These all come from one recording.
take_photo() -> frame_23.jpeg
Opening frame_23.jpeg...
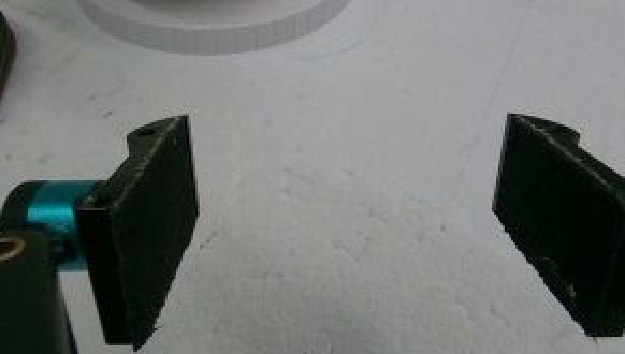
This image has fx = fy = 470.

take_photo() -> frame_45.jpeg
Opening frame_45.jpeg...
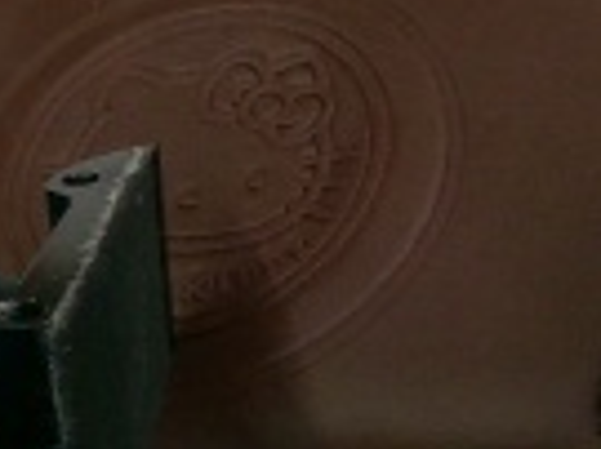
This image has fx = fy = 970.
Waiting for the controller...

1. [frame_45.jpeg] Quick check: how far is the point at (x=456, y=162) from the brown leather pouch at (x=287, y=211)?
1.8 centimetres
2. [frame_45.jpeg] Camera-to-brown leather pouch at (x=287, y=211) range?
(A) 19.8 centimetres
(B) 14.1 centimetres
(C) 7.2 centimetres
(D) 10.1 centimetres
D
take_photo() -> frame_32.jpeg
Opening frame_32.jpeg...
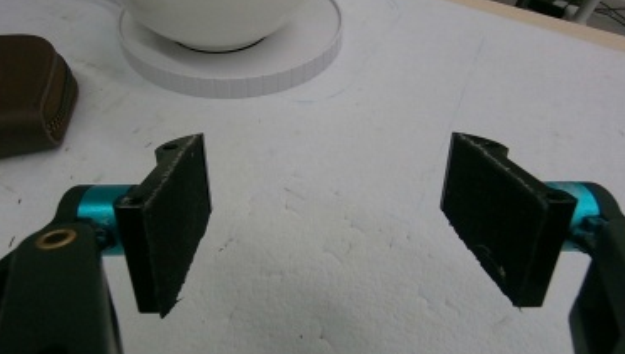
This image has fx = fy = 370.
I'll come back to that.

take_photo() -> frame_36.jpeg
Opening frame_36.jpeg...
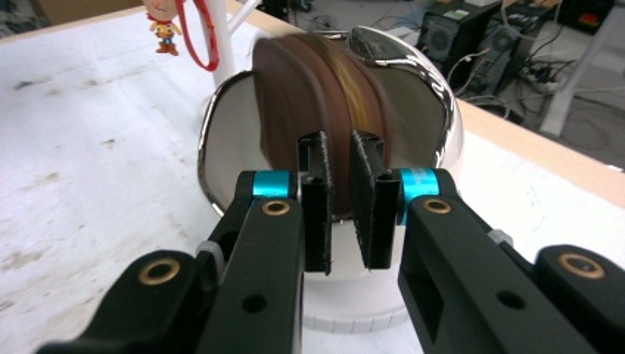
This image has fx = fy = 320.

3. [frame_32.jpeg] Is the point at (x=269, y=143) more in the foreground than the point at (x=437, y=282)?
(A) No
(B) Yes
A
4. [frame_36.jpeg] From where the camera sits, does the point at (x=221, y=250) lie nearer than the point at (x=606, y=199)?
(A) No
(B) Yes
B
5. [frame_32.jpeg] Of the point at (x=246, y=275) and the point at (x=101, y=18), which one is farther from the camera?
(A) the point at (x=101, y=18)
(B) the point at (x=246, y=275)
A
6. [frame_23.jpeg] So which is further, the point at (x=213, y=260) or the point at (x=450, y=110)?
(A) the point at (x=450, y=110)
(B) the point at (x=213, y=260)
A
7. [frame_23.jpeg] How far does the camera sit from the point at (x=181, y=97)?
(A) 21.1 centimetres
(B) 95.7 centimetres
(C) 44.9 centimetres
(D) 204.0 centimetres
A
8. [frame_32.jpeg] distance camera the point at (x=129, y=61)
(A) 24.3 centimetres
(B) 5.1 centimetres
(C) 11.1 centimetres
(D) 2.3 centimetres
A
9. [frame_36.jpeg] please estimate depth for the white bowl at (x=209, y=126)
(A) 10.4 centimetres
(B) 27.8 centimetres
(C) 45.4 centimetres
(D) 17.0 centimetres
D
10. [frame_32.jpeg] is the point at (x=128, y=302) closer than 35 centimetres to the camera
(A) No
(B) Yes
B
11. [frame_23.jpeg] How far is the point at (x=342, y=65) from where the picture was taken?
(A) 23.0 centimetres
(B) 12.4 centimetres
A
